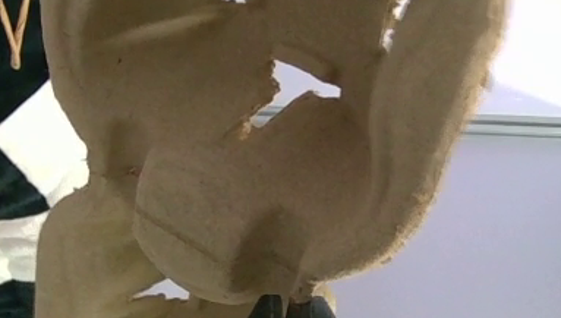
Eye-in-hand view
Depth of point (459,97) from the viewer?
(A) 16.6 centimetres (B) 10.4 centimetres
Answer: (B) 10.4 centimetres
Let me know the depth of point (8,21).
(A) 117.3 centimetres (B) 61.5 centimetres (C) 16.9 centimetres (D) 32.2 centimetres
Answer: (B) 61.5 centimetres
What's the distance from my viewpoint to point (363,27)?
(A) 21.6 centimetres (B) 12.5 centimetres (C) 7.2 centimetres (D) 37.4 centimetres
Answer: (B) 12.5 centimetres
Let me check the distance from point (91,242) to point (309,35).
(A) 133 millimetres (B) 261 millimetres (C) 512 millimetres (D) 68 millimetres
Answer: (D) 68 millimetres
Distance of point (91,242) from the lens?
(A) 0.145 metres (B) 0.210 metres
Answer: (A) 0.145 metres
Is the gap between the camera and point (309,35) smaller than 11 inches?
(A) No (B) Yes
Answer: (B) Yes
